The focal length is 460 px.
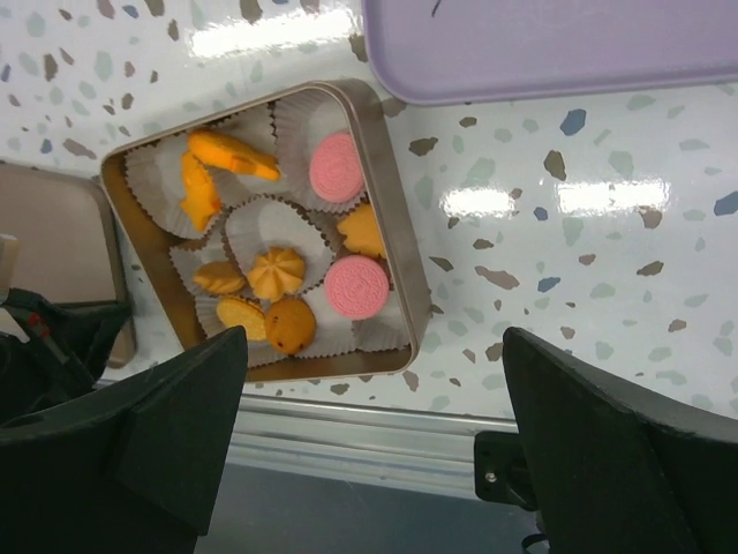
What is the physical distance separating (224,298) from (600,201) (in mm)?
274

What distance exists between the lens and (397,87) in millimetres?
274

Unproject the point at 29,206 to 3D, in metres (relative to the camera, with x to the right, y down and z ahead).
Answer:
(-0.314, -0.070, 0.404)

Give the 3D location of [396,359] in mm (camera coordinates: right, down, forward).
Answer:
(13, 53, 319)

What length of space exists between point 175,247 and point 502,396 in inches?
10.98

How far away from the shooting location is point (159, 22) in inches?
11.89

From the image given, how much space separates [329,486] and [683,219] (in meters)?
0.376

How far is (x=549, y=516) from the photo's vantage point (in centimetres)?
11.0

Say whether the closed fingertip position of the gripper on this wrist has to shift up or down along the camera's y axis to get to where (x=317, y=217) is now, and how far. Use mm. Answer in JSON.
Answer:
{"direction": "up", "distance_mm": 63}

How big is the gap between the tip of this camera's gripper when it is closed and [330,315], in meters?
0.207

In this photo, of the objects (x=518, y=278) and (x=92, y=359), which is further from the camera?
(x=92, y=359)

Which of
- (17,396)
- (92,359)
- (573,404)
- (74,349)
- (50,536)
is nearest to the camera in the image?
(50,536)

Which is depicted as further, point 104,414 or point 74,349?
point 74,349

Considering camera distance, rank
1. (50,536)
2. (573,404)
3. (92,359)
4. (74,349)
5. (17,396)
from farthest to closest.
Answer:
1. (92,359)
2. (74,349)
3. (17,396)
4. (573,404)
5. (50,536)

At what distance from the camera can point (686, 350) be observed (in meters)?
0.299

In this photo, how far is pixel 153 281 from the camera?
13.37 inches

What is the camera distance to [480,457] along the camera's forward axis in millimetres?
368

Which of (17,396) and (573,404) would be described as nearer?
(573,404)

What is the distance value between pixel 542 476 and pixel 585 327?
223 millimetres

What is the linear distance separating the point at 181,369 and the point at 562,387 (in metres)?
0.087

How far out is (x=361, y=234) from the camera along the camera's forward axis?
302 mm

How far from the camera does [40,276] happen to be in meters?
0.439

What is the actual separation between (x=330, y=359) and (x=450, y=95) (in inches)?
7.95

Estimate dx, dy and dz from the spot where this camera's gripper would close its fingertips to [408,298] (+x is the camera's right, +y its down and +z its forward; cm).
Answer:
(2.1, -0.9, 13.9)

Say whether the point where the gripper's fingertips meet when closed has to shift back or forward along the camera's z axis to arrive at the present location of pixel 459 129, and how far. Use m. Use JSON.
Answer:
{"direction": "forward", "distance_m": 0.130}

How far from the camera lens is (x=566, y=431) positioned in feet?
0.327

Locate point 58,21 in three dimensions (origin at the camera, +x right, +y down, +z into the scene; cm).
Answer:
(-22.9, -18.8, 32.2)
